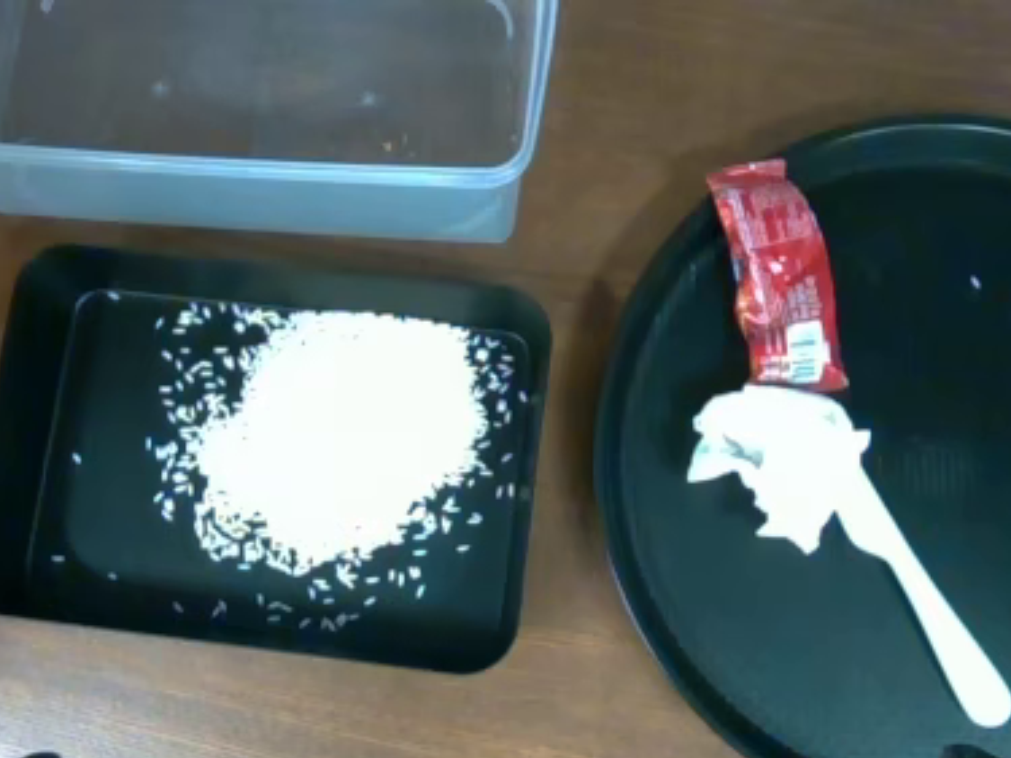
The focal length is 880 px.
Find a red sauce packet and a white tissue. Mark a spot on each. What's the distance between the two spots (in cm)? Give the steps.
Red sauce packet: pixel (785, 300), depth ≈ 43.2 cm
White tissue: pixel (780, 435), depth ≈ 41.9 cm
Offset across the image ≈ 6.8 cm
Depth offset = 43.2 - 41.9 = 1.3 cm
Distance = sqrt(offset across the image^2 + depth offset^2) = sqrt(6.8^2 + 1.3^2) = 6.9 cm
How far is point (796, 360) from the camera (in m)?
0.432
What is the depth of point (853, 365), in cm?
45.6
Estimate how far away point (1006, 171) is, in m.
0.466
